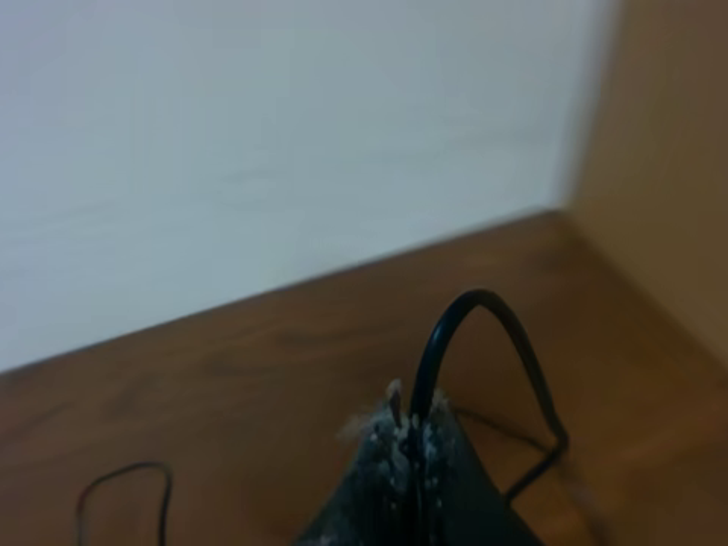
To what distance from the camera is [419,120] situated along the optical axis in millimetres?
521

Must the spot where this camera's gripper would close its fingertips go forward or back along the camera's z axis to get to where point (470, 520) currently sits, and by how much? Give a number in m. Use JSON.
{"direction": "back", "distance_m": 0.039}

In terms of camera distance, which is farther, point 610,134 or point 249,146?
point 610,134

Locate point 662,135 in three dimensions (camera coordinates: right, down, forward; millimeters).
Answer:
(301, -139, 472)

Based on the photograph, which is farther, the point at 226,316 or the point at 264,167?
the point at 226,316

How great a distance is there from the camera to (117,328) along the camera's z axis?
544 millimetres

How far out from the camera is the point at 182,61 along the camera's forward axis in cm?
41.6

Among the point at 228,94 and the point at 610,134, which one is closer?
the point at 228,94

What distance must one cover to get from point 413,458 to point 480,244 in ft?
1.874

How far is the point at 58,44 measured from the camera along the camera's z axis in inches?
15.10

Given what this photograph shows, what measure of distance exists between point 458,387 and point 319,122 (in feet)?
0.960

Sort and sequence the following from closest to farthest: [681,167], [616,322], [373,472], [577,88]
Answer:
[373,472], [681,167], [616,322], [577,88]

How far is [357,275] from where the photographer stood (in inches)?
23.67

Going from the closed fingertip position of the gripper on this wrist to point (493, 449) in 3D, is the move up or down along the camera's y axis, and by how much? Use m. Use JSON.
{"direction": "down", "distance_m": 0.121}

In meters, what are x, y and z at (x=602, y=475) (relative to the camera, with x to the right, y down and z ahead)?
(0.201, 0.170, 0.397)

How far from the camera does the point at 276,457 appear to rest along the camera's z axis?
0.440 m

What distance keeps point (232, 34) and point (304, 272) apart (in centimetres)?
26.6

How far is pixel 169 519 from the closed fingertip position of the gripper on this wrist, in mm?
393

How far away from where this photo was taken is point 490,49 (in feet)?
1.636

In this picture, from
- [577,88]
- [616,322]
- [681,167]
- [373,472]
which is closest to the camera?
[373,472]

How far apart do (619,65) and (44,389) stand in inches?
26.80

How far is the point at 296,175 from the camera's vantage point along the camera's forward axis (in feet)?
1.678

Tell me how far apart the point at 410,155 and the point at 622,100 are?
235 mm

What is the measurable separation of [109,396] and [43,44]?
1.042ft

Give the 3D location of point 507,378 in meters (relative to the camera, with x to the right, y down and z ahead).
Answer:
(0.141, 0.103, 0.474)

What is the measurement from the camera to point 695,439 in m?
0.409

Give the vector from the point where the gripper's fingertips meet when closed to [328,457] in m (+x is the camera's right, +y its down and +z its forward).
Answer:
(-0.038, 0.127, 0.340)
